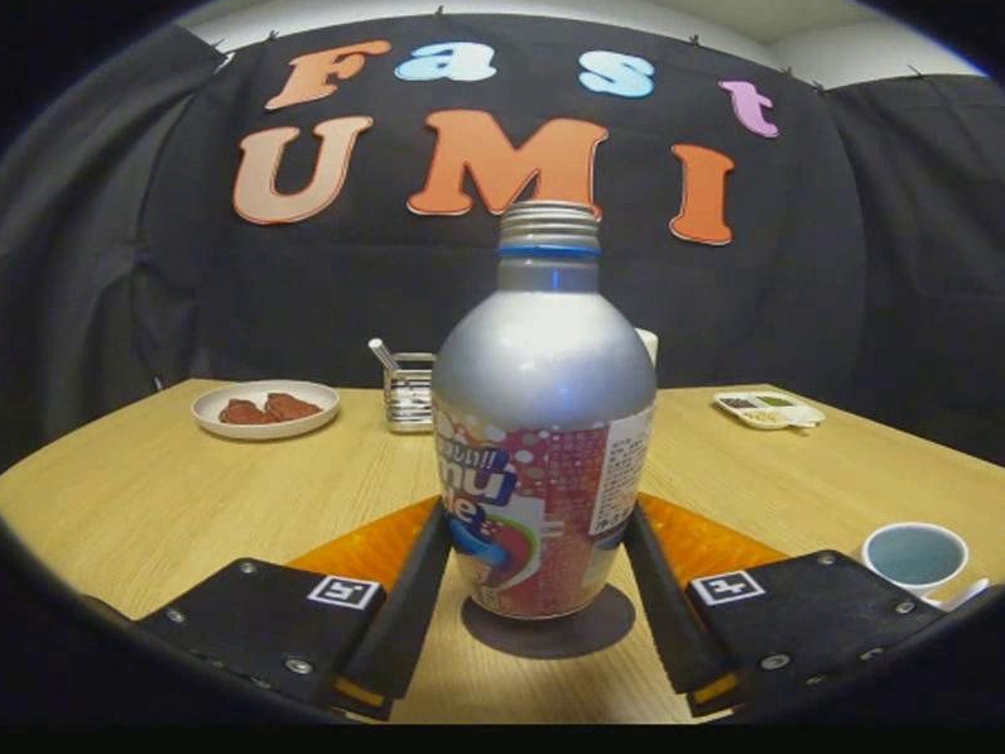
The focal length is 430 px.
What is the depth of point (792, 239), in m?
0.79
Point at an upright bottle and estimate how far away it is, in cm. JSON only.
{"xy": [542, 438], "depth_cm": 9.6}
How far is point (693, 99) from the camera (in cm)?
66.1
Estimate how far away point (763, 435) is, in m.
0.47
